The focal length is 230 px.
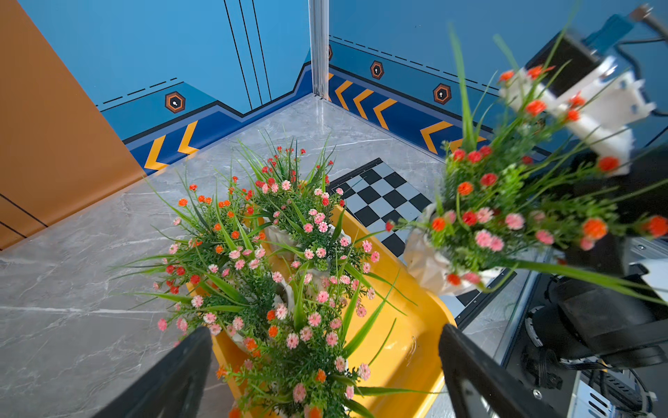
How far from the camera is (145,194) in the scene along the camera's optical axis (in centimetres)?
52.2

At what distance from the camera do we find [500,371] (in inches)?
2.76

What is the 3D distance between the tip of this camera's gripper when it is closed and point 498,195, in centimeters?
15.1

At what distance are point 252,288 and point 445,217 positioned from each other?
0.207m

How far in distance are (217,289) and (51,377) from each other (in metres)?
0.294

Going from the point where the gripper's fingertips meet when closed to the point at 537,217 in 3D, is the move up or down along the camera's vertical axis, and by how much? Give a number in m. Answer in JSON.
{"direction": "up", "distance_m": 0.043}

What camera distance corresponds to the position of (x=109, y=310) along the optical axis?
1.211 feet

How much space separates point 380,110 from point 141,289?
0.718m

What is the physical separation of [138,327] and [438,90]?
0.752 meters

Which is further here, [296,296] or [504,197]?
[296,296]

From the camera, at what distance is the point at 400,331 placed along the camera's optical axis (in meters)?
0.347

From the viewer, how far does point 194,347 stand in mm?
82

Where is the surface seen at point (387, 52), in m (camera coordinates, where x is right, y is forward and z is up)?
(0.163, 0.625, 0.381)

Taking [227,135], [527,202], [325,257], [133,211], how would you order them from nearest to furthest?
[527,202] < [325,257] < [133,211] < [227,135]

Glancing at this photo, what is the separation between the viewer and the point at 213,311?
0.698 feet

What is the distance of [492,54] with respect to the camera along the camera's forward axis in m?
0.475

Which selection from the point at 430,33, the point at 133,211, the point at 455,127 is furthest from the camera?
the point at 455,127

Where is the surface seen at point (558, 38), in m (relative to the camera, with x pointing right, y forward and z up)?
(0.147, 0.148, 0.098)

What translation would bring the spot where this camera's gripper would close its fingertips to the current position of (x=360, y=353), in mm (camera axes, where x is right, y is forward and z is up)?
(47, 236, -147)

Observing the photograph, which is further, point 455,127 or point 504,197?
point 455,127

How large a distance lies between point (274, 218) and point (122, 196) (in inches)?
17.21

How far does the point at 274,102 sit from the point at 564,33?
720 millimetres

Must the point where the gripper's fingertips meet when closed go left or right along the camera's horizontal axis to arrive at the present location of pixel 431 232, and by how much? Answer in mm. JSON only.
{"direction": "right", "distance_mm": 91}

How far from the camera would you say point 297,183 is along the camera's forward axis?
12.20 inches

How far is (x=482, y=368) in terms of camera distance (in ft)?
0.239

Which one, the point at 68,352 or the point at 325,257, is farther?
the point at 68,352

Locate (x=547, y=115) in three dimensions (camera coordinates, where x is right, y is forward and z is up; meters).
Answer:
(0.154, 0.163, 0.058)
